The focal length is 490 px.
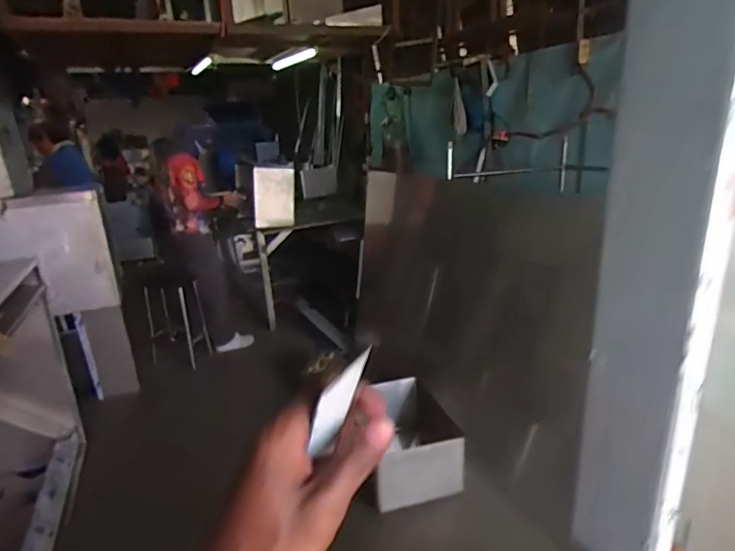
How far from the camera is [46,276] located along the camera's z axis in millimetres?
2137

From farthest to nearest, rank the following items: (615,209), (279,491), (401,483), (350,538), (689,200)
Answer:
(401,483), (350,538), (279,491), (615,209), (689,200)

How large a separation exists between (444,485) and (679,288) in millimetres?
1992

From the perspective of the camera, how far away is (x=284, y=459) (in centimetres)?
25.2

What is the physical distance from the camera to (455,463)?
1.951 metres

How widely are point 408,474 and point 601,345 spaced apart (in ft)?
6.061

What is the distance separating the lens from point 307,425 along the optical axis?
26.4 cm

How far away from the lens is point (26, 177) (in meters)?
2.163

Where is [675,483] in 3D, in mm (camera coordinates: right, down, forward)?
(128, 86, 202)

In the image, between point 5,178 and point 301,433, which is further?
point 5,178

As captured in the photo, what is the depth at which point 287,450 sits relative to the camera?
10.02 inches

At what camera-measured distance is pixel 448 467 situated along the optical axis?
6.367 ft

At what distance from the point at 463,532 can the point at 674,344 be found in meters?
1.766

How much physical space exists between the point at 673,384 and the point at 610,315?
34mm

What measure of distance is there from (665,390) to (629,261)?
0.052 metres

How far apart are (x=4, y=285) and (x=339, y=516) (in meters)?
1.940

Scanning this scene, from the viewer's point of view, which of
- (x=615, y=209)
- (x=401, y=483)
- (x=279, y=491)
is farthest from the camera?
(x=401, y=483)

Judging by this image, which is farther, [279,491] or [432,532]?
[432,532]

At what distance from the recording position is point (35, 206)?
226.8cm

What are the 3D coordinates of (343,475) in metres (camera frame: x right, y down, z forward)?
(-0.012, 0.104, 0.252)

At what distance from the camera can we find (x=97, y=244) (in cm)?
227.5

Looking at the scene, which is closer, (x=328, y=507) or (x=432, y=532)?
(x=328, y=507)

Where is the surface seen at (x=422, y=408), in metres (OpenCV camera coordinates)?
(0.256, 0.614, 2.255)
